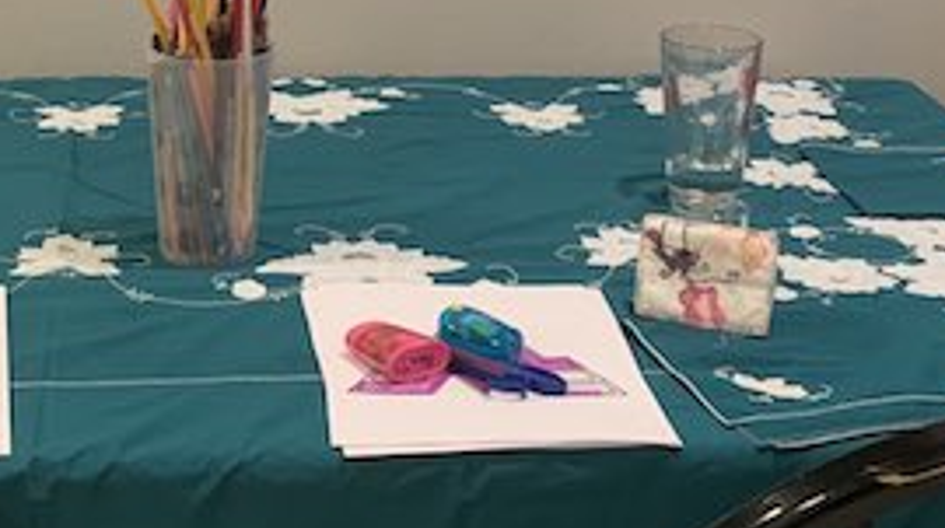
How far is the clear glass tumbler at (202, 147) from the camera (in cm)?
150.8
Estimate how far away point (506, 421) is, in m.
1.285
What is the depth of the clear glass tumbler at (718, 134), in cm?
169.5
